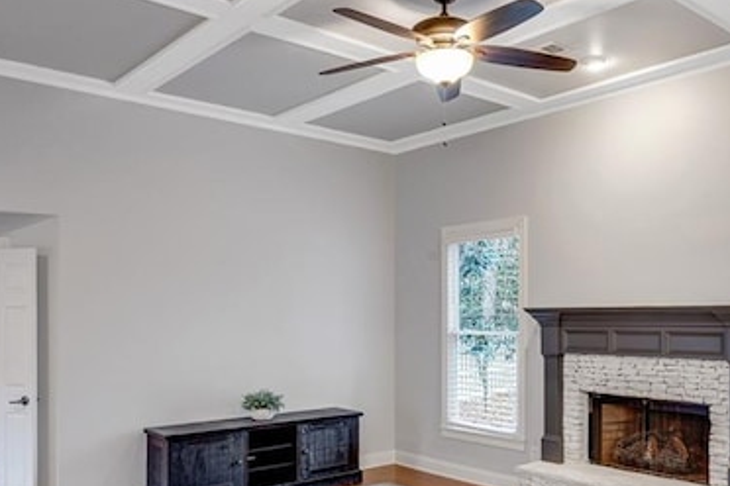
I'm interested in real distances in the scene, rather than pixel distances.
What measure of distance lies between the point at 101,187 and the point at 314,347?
92.8 inches

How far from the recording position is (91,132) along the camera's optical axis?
591cm

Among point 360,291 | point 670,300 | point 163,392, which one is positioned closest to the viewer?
point 670,300

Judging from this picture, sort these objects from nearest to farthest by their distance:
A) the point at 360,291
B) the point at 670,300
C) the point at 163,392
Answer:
the point at 670,300, the point at 163,392, the point at 360,291

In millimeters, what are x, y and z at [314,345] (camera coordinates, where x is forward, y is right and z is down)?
(6976, -471, 998)

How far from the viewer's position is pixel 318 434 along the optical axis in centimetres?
631

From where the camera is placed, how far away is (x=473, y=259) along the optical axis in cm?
680

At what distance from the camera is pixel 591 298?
18.4 feet

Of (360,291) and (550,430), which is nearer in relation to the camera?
(550,430)

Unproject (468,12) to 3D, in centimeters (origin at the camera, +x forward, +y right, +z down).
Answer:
(430, 61, -134)

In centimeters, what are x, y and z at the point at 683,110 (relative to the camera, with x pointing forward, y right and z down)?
(504, 228, -95)

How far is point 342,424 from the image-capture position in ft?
21.2

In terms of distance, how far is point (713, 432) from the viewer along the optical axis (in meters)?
4.61

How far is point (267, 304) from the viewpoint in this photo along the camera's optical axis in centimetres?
671

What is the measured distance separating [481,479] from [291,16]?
426 centimetres

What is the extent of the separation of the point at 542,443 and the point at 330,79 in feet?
10.9

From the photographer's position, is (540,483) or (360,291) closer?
(540,483)

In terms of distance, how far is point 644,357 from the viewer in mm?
5055

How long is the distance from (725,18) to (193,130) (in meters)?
4.20

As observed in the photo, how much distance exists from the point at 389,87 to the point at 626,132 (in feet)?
6.04

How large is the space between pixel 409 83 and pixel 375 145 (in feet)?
6.49

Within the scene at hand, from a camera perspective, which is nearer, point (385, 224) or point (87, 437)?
point (87, 437)

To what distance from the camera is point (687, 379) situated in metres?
4.77
